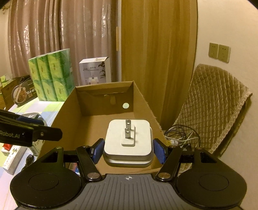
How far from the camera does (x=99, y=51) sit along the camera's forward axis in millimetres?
1317

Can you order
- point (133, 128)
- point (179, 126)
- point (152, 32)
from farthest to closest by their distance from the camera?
1. point (179, 126)
2. point (152, 32)
3. point (133, 128)

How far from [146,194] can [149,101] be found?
82.1 cm

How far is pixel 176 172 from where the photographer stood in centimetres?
6.1

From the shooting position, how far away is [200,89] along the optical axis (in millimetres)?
599

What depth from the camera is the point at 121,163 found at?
0.383 ft

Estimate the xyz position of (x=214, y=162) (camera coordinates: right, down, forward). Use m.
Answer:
(0.059, 0.035, 0.063)

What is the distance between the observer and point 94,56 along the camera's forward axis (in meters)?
1.35

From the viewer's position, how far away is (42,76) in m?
0.49

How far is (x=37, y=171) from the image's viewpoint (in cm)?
4.9

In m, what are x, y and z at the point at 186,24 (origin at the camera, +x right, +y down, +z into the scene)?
(0.366, -0.557, 0.555)

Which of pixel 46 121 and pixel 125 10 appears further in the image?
pixel 125 10

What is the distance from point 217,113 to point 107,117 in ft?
1.66

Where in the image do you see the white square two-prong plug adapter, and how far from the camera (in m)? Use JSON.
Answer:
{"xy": [128, 142], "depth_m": 0.121}

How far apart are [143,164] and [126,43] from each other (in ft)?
2.20

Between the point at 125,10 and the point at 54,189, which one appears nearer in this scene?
the point at 54,189

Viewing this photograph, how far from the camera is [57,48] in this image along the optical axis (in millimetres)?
1171

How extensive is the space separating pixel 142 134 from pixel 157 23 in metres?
0.71
